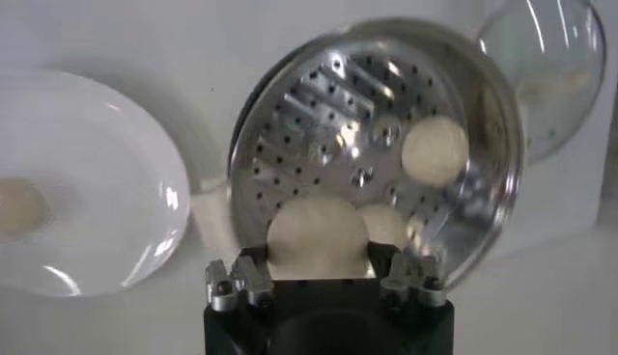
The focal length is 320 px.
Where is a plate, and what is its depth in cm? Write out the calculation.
Location: (87, 146)
Edge pixels: (32, 184), (187, 184)
Span in pixels = 187 - 32 = 155 px
Physical span ≈ 20.8 cm
Depth = focal length * physical span / span in pixels = 320 * 20.8 / 155 = 42.9 cm
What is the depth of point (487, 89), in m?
0.310
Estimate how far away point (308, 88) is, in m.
0.329
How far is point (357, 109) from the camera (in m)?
0.347
